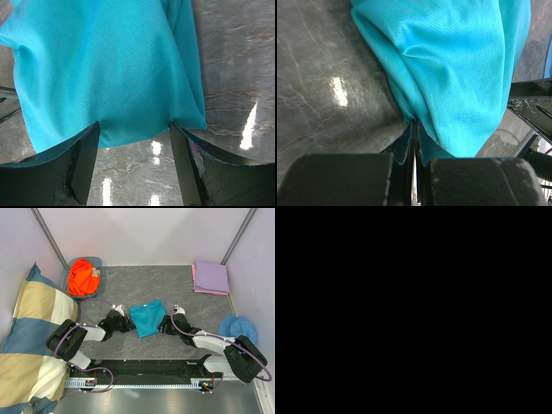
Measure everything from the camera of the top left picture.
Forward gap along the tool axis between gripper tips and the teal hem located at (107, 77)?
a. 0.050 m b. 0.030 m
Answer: b
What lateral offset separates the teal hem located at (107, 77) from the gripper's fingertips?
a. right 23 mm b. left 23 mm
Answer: b
